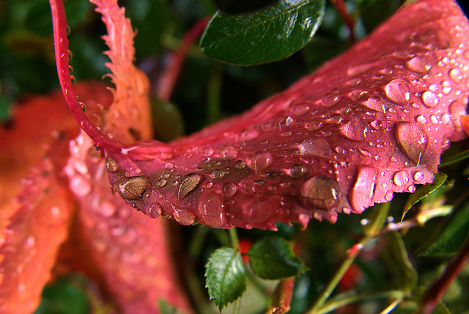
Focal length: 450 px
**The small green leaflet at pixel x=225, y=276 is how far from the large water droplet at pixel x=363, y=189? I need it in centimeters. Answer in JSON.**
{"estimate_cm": 2.8}

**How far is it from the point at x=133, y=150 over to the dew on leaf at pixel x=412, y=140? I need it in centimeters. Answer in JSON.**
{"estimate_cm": 4.1}

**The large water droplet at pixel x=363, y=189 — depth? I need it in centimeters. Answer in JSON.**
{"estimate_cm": 6.1}

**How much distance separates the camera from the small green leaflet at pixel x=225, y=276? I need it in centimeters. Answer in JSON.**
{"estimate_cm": 7.5}

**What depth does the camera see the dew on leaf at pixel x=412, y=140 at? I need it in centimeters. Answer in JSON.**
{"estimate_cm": 6.3}

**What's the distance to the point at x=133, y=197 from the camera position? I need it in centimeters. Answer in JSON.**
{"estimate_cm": 6.5}

